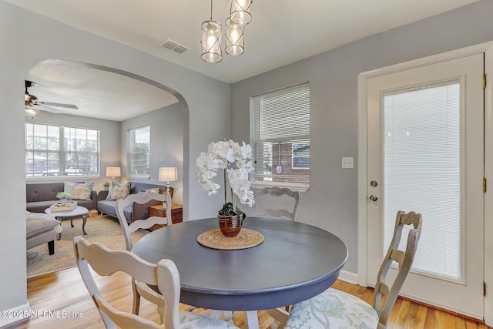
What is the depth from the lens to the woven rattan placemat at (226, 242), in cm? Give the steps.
Opposite edges: (197, 240), (264, 238)
Actual size parallel to the image plane ≈ 36.6 cm
Apparent size = √((264 − 197)² + (240 − 238)²) = 67 px
Focal length ≈ 230 px
Distance = focal length × actual size / apparent size = 230 × 36.6 / 67 = 125.6 cm
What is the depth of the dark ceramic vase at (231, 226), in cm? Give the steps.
Opposite edges: (217, 216), (245, 216)
Actual size parallel to the image plane ≈ 15.2 cm
Apparent size = 245 − 217 = 28 px
Distance = focal length × actual size / apparent size = 230 × 15.2 / 28 = 124.9 cm
